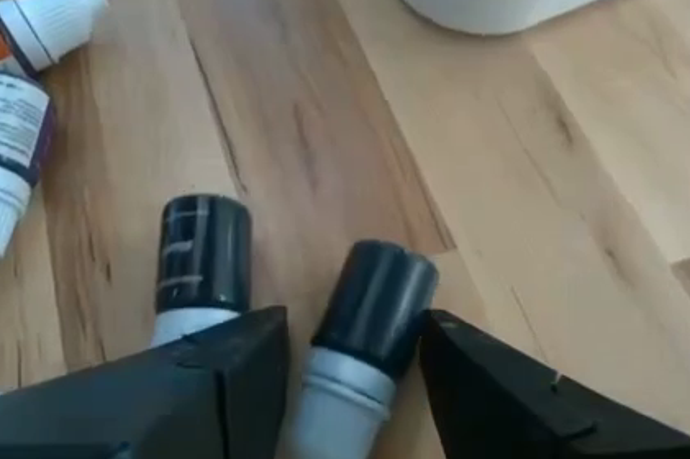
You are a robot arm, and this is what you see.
1. side-to-side offset of the white cap at (340, 413) from fingertips
left 0.5cm
2. What is the distance between the camera and the white cap at (340, 413)?
9.4cm
3. Vertical misalignment, gripper frame, to the white cap at (340, 413): how much and which way?
down 0.6cm
